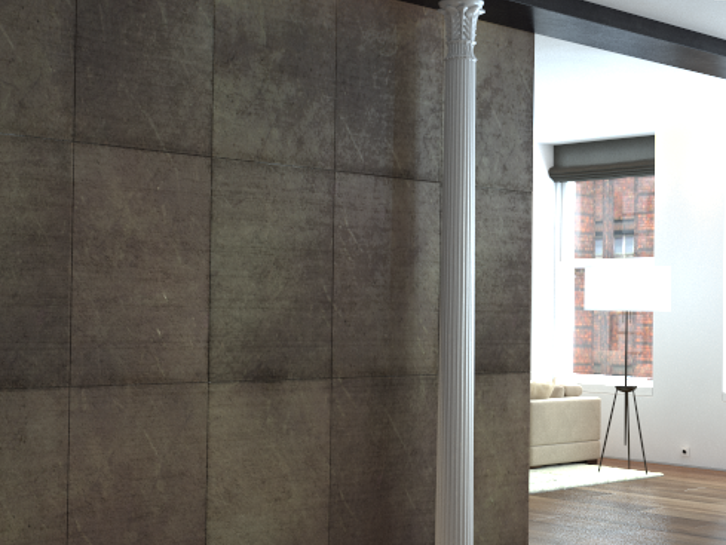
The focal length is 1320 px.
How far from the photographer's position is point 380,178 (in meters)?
6.61

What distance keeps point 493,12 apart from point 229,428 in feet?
8.62

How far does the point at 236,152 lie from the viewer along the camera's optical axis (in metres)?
5.96

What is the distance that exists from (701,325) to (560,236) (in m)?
2.01

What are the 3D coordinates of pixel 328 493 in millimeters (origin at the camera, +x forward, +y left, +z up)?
(6335, 166, -1066)

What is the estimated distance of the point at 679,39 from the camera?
7737mm

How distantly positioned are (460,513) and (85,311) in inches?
88.9

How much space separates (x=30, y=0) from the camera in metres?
5.21

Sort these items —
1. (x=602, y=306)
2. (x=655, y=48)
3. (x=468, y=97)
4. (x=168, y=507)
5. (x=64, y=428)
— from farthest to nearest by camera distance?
1. (x=602, y=306)
2. (x=655, y=48)
3. (x=468, y=97)
4. (x=168, y=507)
5. (x=64, y=428)

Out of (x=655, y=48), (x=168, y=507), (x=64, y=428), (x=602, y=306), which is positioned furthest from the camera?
(x=602, y=306)

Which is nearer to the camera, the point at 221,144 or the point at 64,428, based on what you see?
the point at 64,428

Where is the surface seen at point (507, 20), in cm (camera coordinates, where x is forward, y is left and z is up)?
(710, -77, 135)

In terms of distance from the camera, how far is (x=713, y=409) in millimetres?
11537

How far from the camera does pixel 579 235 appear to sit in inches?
514

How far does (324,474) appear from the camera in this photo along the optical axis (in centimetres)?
632

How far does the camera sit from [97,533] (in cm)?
540

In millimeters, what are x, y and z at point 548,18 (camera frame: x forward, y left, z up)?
(7064, -981, 1346)

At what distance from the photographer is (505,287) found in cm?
729

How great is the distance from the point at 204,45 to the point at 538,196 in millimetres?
7595

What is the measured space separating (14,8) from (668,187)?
26.0ft

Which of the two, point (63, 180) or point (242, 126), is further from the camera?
point (242, 126)

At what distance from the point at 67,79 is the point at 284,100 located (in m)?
1.18

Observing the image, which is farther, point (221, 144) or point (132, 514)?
point (221, 144)
